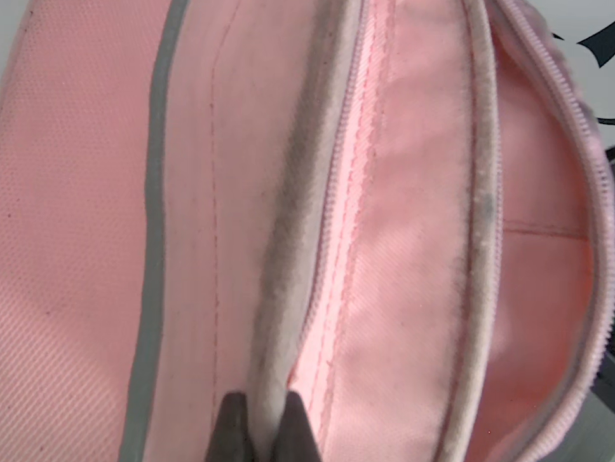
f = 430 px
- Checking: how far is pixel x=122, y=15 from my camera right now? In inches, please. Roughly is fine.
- 6 inches.
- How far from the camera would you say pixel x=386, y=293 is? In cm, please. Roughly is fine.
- 12 centimeters.
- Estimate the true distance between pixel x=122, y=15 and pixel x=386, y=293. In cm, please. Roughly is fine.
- 14 centimeters.
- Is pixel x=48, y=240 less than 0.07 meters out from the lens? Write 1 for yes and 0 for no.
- 0
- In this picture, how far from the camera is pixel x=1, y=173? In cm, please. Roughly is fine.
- 15 centimeters.
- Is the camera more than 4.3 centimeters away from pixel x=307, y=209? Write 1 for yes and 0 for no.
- 1
